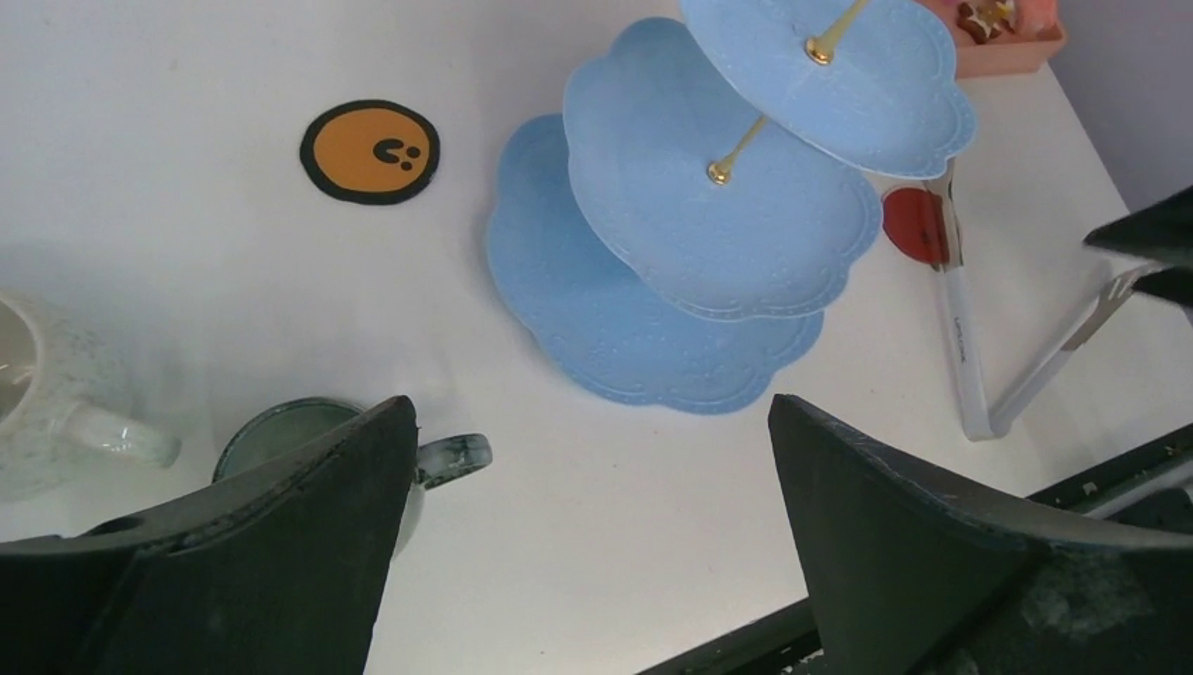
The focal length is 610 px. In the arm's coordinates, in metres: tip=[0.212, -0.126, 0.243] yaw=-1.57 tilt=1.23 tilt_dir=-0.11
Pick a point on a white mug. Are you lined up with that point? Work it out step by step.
White mug: at (68, 429)
Spot straight below the gripper: (483, 493)
Offset right in the image ≈ -0.184 m
Offset up in the image ≈ 0.016 m
Image right, in the arm's axes = (cos(yaw), sin(yaw)) = (cos(-1.57), sin(-1.57)) = (0.001, -1.000)
Image up, in the arm's axes = (-sin(yaw), cos(yaw)) = (1.000, 0.001)
Move = offset right × image right + offset up × image up = -0.184 × (0.001, -1.000) + 0.016 × (1.000, 0.001) = (0.016, 0.184) m
Target = tip + move = (0.212, -0.126) + (0.016, 0.184) = (0.228, 0.058) m
Length of the move = √(0.016² + 0.184²) = 0.185 m
Lined up (within 0.02 m)? 0.185 ≥ 0.02, so no
